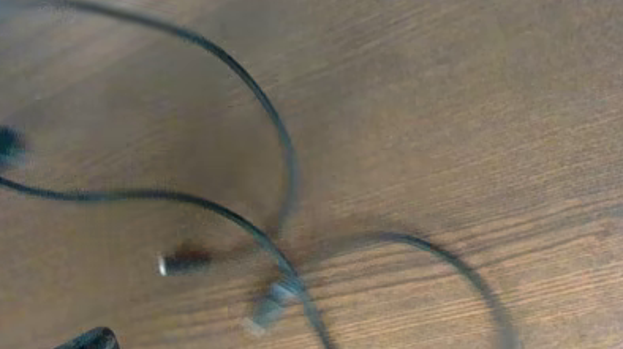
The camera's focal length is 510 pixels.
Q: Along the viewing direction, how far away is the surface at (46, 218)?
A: It's roughly 531 millimeters from the lens.
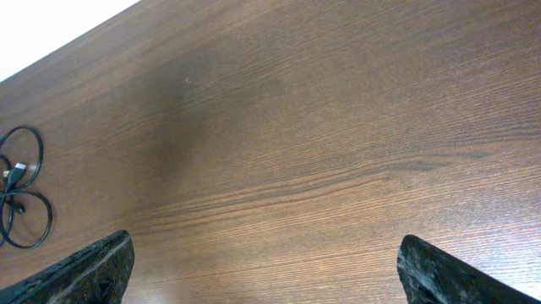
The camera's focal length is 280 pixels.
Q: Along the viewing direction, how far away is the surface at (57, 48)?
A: It's roughly 571 millimeters from the lens.
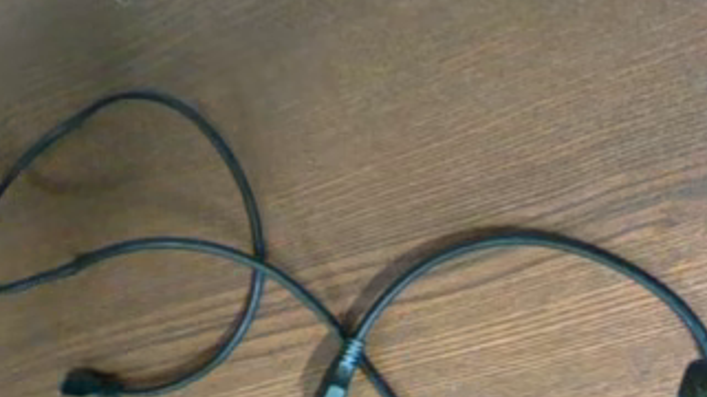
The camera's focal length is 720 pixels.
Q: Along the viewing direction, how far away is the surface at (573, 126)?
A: It's roughly 323 millimeters from the lens.
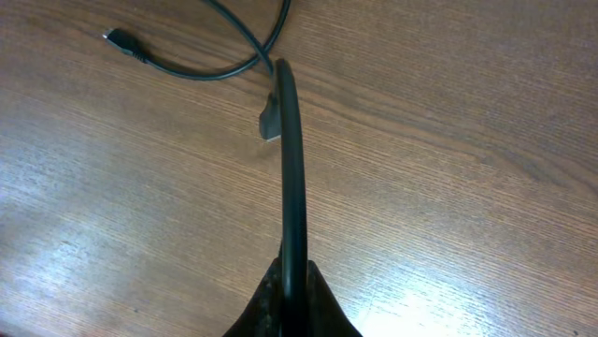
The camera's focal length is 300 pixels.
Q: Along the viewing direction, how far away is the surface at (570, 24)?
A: It's roughly 226 millimeters from the lens.
